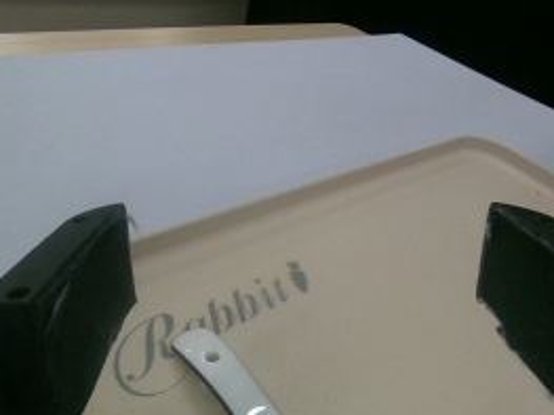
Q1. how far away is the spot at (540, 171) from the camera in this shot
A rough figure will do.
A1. 37 cm

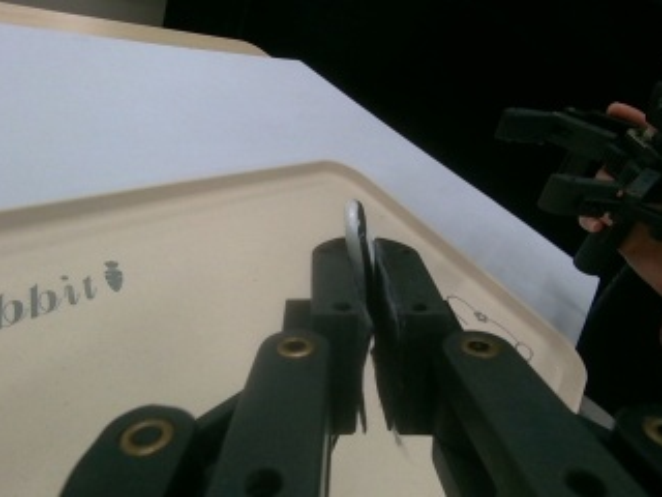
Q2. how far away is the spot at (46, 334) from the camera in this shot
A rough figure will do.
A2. 18 cm

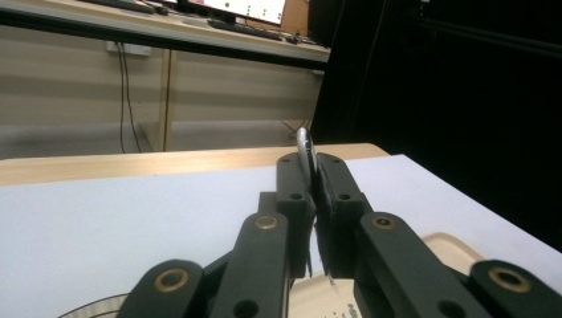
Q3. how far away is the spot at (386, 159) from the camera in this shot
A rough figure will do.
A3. 68 cm

